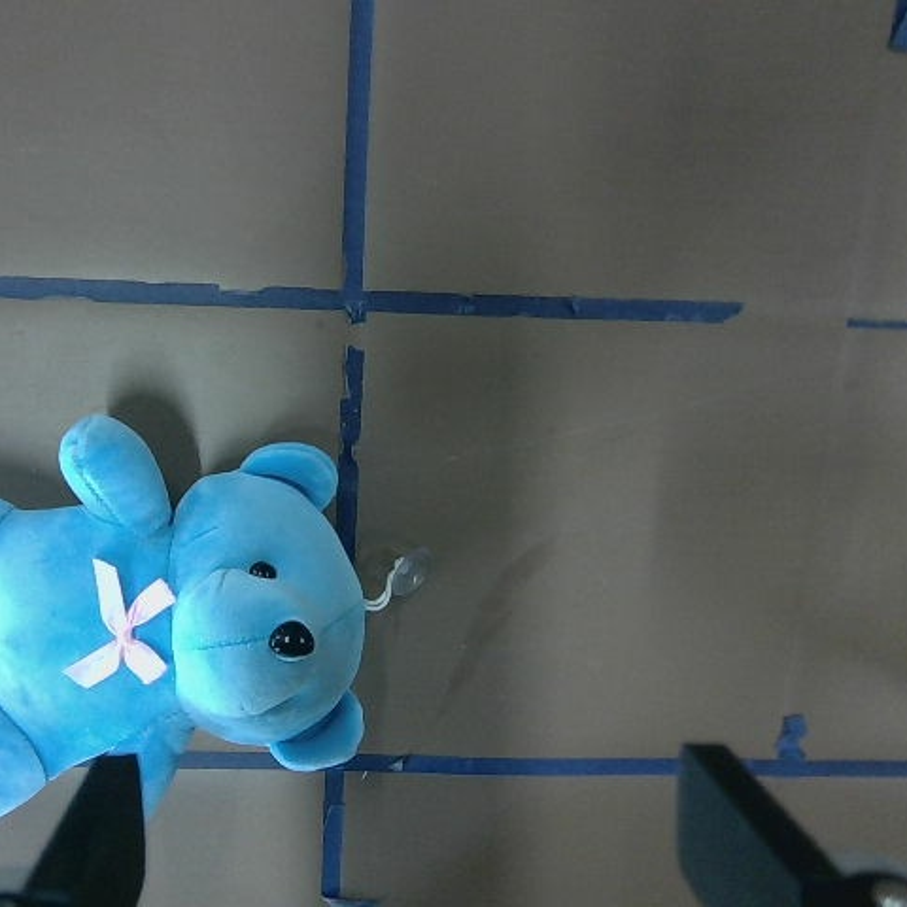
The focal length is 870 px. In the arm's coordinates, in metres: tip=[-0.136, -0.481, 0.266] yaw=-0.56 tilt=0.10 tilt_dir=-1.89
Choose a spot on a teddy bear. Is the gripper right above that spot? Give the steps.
Teddy bear: at (123, 624)
Where the gripper would land: (348, 464)
Error right in the image ≈ -0.100 m
Error up in the image ≈ -0.058 m
Image right, in the arm's axes = (cos(yaw), sin(yaw)) = (cos(-0.56), sin(-0.56)) = (0.847, -0.531)
Image up, in the arm's axes = (-sin(yaw), cos(yaw)) = (0.531, 0.847)
Move = error right × image right + error up × image up = -0.100 × (0.847, -0.531) + (-0.058) × (0.531, 0.847) = (-0.115, 0.004) m
New position = tip + move = (-0.136, -0.481) + (-0.115, 0.004) = (-0.251, -0.477) m
Distance to move = √((-0.115)² + 0.004²) = 0.115 m
Lined up (within 0.02 m)? 0.115 ≥ 0.02, so no
